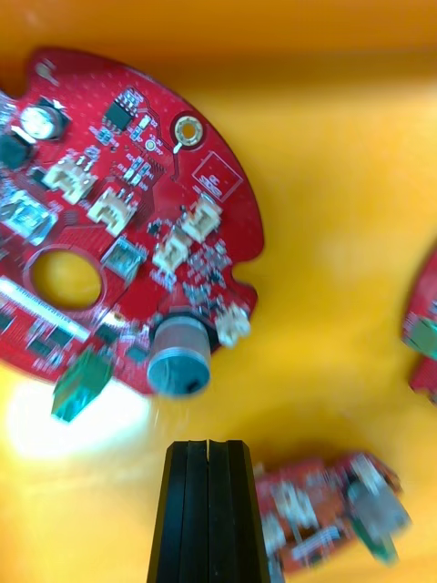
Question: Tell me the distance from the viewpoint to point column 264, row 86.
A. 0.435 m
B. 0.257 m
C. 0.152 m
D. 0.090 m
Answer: D

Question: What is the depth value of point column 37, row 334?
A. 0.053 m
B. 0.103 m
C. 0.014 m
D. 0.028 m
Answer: B

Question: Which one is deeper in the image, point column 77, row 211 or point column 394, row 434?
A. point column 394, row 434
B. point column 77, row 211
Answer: A

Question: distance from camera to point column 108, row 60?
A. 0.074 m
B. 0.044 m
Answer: A

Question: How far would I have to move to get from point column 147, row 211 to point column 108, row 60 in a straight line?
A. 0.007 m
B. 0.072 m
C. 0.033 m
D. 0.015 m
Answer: C

